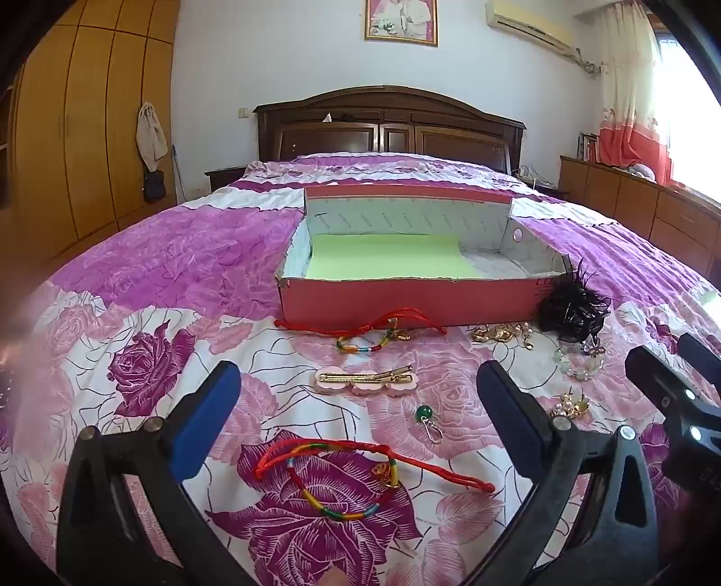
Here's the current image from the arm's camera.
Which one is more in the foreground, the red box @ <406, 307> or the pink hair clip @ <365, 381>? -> The pink hair clip
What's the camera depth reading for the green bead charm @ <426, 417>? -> 5.6 inches
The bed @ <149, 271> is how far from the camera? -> 11.0 inches
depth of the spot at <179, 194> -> 78.1 inches
